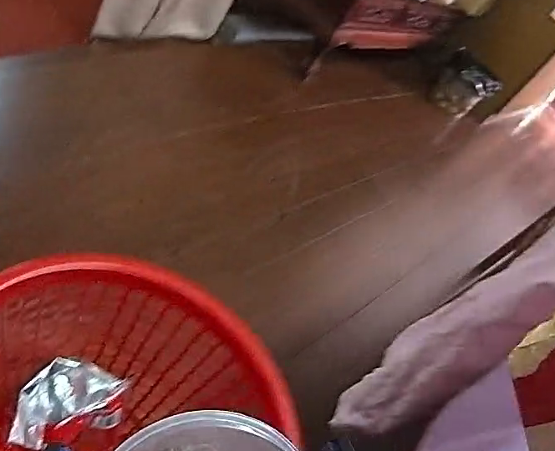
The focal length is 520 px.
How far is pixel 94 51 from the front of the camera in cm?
142.9

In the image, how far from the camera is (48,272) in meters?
0.262

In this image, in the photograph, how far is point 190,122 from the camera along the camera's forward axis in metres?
1.328

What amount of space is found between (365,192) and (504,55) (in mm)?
1377

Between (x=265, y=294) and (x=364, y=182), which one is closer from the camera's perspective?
(x=265, y=294)

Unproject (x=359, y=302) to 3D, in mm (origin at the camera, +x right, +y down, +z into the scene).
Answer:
(194, 175, 1186)

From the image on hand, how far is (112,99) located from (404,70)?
4.903 ft

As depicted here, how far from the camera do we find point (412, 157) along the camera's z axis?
1767 millimetres

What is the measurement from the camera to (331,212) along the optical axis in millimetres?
1346

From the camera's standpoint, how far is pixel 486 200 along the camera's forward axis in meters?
1.885

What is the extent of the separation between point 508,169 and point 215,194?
5.297 ft

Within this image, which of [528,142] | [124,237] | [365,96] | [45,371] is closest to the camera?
[45,371]

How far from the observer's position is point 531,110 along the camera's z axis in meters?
2.856

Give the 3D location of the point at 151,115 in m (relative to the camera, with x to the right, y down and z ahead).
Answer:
(-0.313, -0.289, 1.282)

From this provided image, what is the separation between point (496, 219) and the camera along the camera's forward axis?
184.6 centimetres

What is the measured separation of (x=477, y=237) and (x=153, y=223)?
3.704 feet

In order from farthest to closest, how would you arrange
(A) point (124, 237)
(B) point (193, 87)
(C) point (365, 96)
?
(C) point (365, 96), (B) point (193, 87), (A) point (124, 237)

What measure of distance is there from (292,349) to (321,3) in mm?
1142

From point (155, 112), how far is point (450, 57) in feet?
5.236

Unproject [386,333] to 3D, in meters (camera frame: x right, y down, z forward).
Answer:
(0.257, 0.242, 1.162)

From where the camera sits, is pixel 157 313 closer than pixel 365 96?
Yes

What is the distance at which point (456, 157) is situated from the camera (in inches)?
77.58

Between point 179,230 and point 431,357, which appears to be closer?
point 431,357
